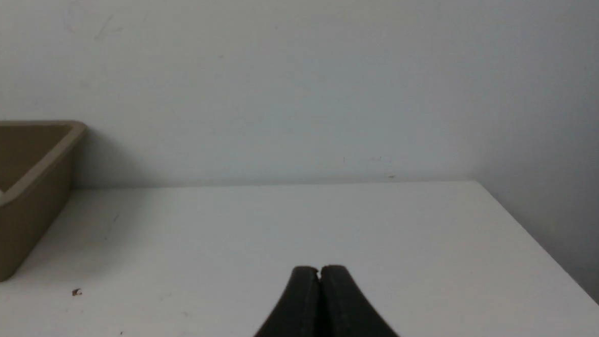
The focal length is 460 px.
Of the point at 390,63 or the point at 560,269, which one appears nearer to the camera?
the point at 560,269

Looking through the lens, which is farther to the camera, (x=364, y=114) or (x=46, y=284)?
(x=364, y=114)

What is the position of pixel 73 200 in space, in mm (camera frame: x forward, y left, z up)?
(553, 268, -38)

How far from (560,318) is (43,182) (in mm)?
488

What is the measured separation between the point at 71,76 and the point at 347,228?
35.6 centimetres

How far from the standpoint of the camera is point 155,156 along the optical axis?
1.894ft

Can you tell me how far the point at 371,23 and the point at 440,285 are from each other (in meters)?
0.301

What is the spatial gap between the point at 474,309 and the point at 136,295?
0.290 metres

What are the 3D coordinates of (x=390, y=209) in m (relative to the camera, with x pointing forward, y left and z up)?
(0.546, -0.108, -0.048)

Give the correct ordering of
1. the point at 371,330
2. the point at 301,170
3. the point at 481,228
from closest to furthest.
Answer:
1. the point at 371,330
2. the point at 481,228
3. the point at 301,170

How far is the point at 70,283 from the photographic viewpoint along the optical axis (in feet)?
1.350

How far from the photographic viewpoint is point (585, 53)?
0.569 meters

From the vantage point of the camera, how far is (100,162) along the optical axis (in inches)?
22.60

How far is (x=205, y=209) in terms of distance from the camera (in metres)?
0.539

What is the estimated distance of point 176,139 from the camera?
0.571m

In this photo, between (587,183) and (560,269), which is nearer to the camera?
(560,269)

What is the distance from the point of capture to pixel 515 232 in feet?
1.659

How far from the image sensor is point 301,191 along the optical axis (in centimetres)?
58.1

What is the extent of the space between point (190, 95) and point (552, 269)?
430 mm

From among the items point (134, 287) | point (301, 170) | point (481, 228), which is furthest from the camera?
point (301, 170)

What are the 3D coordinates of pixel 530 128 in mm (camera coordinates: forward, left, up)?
(603, -302, 52)

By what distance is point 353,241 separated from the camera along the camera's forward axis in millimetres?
481

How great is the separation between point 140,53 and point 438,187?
15.73 inches
